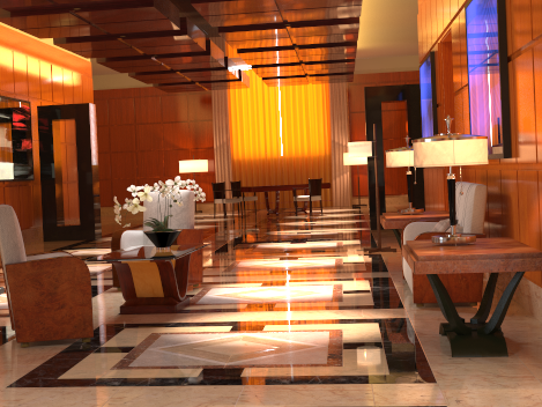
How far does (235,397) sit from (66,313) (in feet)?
6.85

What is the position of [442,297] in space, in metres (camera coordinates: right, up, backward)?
(0.99, -0.55, -6.08)

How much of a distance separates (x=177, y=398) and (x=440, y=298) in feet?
5.89

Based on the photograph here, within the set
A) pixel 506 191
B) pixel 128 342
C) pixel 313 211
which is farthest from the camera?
pixel 313 211

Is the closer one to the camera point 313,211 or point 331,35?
point 331,35

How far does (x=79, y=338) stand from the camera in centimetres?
685

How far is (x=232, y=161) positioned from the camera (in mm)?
29766

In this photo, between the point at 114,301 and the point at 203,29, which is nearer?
the point at 114,301

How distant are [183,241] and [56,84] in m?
11.5

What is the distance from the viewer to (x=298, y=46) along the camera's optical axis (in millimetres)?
18654

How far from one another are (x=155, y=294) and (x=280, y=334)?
66.8 inches

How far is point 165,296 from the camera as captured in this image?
8398 mm

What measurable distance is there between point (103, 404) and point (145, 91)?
83.6 ft

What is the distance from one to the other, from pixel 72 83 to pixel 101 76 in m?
8.55

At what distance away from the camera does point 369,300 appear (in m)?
8.70

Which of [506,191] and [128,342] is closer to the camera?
[128,342]

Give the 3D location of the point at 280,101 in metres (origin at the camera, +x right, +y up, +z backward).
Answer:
(0.25, 2.95, -29.62)

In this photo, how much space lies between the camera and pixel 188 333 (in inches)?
283

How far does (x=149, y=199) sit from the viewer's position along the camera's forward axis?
28.2 feet

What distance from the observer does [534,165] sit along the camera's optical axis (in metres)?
7.09

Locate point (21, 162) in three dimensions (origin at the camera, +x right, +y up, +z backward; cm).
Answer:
(-441, 72, -1778)

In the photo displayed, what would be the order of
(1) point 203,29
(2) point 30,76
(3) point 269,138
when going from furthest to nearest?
(3) point 269,138 > (1) point 203,29 > (2) point 30,76

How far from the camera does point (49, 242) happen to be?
1830cm
